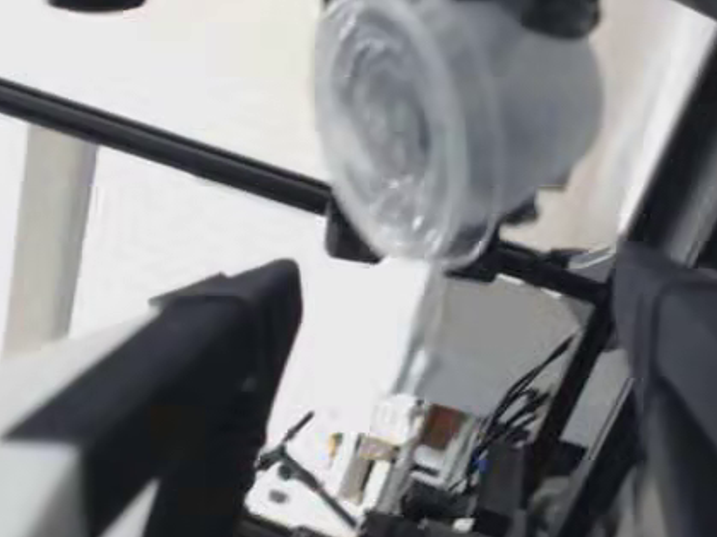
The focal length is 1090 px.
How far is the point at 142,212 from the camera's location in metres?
2.549

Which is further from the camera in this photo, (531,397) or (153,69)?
(153,69)

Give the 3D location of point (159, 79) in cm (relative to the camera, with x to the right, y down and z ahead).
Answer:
(-30.9, -29.5, 172.5)

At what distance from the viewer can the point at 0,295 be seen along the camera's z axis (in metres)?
2.853

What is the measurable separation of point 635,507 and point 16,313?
248.0 cm

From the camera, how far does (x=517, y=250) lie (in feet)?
2.740

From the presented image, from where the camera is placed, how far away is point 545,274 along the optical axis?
2.722ft

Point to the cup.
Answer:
(450, 115)

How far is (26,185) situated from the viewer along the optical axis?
2719 mm

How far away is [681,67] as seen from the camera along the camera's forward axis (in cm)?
81.8

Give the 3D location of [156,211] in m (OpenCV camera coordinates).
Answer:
(-0.463, -0.132, 2.541)

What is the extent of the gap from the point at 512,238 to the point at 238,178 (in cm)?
22.1

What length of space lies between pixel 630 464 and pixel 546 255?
21.2cm

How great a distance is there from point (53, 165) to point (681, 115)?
2199mm

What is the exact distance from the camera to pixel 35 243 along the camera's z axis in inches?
109.72

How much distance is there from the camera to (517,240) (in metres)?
0.869
